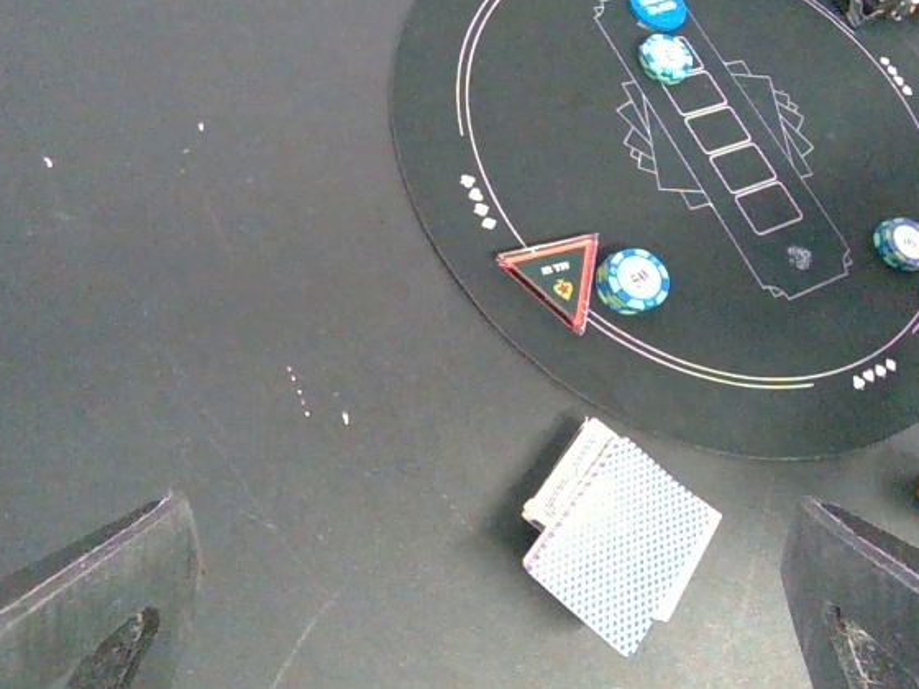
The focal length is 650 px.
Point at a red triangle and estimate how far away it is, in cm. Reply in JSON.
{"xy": [557, 269], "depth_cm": 40.2}
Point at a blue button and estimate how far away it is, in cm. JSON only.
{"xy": [658, 7], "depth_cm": 51.2}
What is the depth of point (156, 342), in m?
0.342
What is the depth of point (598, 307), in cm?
40.3
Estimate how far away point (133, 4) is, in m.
0.417
